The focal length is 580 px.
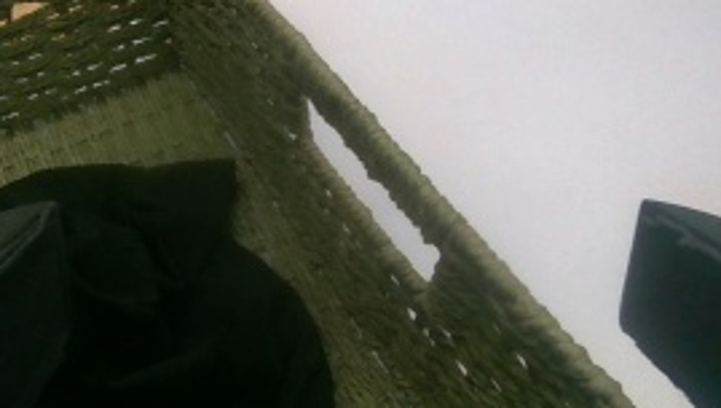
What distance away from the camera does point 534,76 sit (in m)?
0.375

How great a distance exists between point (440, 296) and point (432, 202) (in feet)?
0.110

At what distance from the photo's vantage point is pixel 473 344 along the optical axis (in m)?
0.174

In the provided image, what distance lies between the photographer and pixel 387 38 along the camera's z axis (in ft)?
1.273

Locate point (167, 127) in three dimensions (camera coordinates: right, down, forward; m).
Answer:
(-0.108, -0.043, 0.313)

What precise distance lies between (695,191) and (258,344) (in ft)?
0.814

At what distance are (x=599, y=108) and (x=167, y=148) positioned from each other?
9.93 inches

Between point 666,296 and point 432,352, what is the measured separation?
0.126m

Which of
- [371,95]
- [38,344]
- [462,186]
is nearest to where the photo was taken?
[38,344]

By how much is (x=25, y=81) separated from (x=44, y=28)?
3.3 centimetres

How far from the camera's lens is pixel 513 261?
0.958 feet

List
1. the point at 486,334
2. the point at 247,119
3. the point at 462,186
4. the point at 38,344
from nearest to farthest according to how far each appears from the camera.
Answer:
the point at 38,344, the point at 486,334, the point at 247,119, the point at 462,186

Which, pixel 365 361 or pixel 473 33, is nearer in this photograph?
pixel 365 361

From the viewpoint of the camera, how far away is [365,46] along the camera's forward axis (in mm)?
381

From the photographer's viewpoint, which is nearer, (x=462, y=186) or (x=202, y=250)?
(x=202, y=250)

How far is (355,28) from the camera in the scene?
392mm

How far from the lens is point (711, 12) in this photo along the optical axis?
430 millimetres

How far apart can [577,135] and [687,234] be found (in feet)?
0.920

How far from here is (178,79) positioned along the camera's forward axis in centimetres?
33.8

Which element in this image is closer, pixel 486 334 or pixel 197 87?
pixel 486 334

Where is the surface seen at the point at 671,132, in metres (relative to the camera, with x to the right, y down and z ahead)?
(0.175, -0.041, 0.355)

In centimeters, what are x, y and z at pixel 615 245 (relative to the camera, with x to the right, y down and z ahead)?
(12.3, 2.0, 30.3)

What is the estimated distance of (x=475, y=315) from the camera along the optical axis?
0.164m
